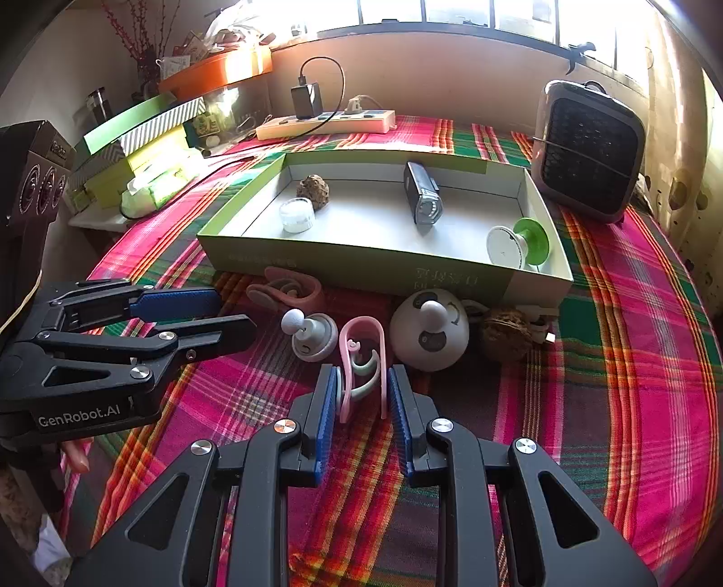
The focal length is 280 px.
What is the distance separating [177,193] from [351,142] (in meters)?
0.27

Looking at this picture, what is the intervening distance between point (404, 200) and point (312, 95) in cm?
33.3

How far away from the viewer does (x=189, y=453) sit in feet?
0.20

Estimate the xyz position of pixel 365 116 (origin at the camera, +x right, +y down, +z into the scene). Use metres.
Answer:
(0.010, -0.295, 0.368)

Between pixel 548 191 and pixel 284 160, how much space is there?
27.4 centimetres

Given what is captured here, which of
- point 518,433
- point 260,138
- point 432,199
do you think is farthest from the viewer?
point 260,138

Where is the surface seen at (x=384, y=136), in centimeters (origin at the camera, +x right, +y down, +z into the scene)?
(3.7, -25.1, 36.5)

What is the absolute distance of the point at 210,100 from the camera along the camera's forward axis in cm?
41.3

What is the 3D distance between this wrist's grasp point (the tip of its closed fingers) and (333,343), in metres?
0.02

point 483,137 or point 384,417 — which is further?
point 483,137

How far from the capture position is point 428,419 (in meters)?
0.08

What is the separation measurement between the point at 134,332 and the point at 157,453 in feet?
0.36

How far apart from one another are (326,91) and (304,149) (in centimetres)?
30.1

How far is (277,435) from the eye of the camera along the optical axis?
7.4 cm

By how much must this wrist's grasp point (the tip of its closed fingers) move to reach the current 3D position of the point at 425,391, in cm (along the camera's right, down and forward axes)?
(3.1, 0.6, -0.3)

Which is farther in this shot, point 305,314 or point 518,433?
point 305,314

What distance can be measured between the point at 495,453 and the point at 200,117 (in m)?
0.74

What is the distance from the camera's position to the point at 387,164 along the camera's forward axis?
0.786ft

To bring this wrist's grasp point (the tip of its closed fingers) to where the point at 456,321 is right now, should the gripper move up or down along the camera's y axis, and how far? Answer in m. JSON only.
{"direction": "up", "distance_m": 0.028}

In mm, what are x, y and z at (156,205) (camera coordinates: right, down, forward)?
(-281, -135, 292)

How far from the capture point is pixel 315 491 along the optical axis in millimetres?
100

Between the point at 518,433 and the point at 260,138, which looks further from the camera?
the point at 260,138

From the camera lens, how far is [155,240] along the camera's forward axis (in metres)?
0.25

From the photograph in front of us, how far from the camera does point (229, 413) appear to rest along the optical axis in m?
0.13

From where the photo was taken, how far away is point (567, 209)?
212mm

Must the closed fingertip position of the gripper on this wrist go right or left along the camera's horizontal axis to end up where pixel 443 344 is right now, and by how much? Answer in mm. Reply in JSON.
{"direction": "right", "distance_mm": 36}

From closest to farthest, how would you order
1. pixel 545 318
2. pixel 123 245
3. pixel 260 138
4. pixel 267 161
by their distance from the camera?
pixel 545 318 → pixel 123 245 → pixel 267 161 → pixel 260 138
